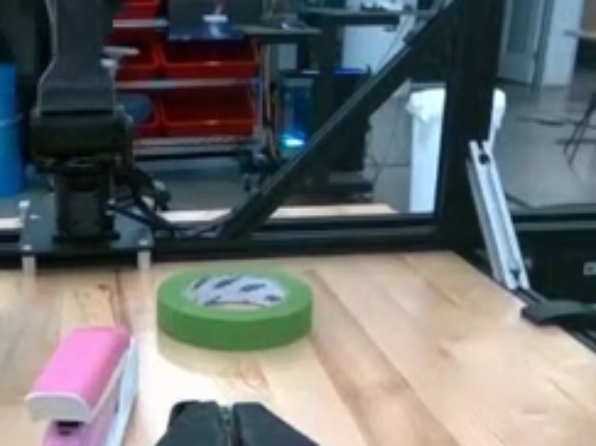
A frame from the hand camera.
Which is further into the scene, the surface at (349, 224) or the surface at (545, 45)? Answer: surface at (545, 45)
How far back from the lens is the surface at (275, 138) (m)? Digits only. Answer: 3.77
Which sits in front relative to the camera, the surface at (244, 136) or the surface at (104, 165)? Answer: surface at (104, 165)
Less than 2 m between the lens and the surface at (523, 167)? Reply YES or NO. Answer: NO
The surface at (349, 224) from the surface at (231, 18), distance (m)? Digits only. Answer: 3.02
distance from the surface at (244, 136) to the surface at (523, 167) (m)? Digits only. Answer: 1.37
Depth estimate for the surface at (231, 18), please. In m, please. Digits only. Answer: 3.69
